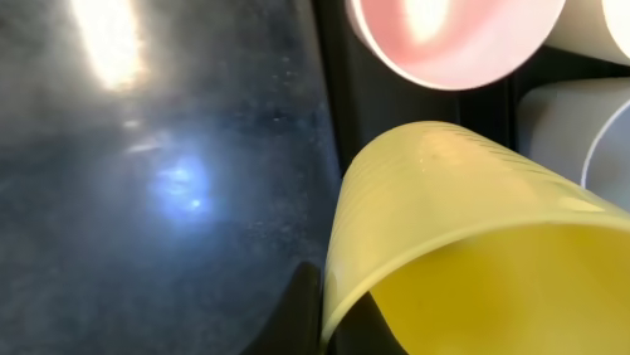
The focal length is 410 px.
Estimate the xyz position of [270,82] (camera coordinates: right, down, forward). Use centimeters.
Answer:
(-2.4, -5.2, 22.1)

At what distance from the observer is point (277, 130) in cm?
22.9

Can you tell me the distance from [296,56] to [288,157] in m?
0.057

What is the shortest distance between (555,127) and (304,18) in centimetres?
13.3

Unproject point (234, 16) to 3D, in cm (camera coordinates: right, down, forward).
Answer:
(-4.2, -8.4, 20.9)

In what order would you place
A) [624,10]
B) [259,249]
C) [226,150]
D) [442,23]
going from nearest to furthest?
[624,10] < [442,23] < [226,150] < [259,249]

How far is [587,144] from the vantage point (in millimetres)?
164

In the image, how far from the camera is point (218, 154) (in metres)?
0.231

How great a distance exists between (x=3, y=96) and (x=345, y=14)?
0.189 metres

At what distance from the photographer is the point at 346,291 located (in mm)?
72

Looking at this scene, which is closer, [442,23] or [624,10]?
[624,10]

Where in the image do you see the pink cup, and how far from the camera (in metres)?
(457, 0), 0.204 metres

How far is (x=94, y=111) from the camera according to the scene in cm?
21.8

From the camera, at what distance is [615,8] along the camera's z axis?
14.5 centimetres

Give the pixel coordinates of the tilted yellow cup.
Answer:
[501,266]

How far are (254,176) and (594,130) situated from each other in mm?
165

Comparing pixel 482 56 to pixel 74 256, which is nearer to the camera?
pixel 482 56

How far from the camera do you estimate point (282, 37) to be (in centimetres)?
21.4

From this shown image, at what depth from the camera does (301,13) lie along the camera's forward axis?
212mm
